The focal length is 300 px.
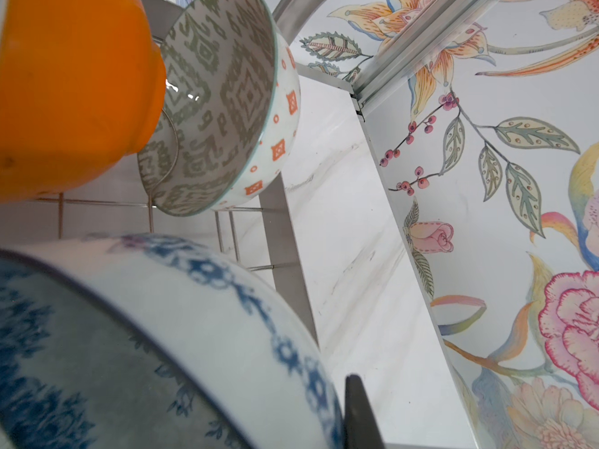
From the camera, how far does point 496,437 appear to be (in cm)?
38.5

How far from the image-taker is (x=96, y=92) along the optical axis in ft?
0.36

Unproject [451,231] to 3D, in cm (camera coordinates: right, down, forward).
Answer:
(22.2, 0.9, 42.1)

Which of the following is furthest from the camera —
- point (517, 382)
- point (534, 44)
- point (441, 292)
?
point (441, 292)

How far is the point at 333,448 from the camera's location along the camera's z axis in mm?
64

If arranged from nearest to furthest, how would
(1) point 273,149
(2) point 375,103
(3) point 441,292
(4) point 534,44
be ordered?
(1) point 273,149 < (4) point 534,44 < (3) point 441,292 < (2) point 375,103

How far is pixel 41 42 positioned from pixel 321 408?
11.8 centimetres

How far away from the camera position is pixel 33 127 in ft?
0.33

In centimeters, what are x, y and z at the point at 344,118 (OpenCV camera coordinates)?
(6.4, -13.6, 41.1)

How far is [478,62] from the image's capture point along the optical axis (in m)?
0.38

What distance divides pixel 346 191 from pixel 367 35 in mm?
233

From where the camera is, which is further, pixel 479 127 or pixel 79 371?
pixel 479 127

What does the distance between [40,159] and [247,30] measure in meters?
0.13

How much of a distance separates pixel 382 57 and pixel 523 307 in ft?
1.26

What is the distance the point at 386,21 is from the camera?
1.356 ft

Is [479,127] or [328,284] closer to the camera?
[328,284]

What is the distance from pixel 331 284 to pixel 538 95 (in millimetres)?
321

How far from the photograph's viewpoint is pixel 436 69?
424 millimetres

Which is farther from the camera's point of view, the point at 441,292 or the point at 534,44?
the point at 441,292

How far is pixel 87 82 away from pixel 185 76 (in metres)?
0.11

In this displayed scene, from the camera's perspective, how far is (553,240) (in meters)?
0.33

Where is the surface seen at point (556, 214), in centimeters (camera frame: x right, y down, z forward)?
(29.9, -1.1, 32.4)

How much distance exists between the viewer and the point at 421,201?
0.46 metres
